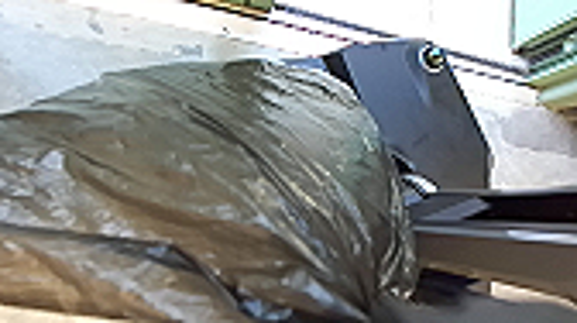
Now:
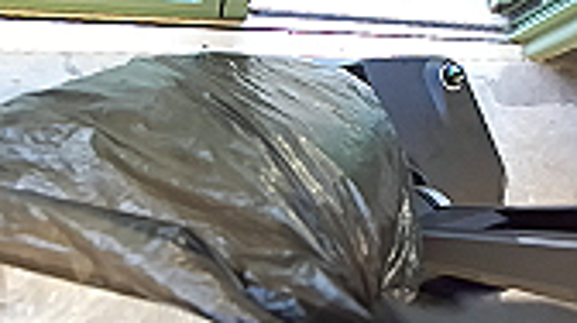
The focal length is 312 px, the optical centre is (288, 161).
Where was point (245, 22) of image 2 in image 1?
[269, 14]
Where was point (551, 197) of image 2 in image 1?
hidden
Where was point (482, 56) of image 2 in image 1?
[496, 94]
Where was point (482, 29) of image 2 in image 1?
[500, 68]
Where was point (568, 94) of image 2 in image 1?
out of view
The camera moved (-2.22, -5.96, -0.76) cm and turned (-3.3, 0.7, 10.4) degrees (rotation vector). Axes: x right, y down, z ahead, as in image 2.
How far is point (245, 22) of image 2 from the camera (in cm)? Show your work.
Same point in image 1: (269, 14)
Lens distortion: small
With the camera's turn undone = (269, 14) rotated by (3.3, -0.7, -10.4) degrees = (236, -2)
Parallax in y = -2 - 22 = -24 px
Pixels from centre = -2 - 161 = -163 px
Depth = (focal length × move down - pixels from centre × move ahead) / parallax = (312 × (-5.96) - (-163) × (-0.76)) / (-24) = (-1859.52 - 123.88) / (-24) = -1983.4 / (-24) = 82.6 cm
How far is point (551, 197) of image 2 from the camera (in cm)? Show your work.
Same point in image 1: hidden, so can't triangulate
Depth by eye ≈ 109.8 cm
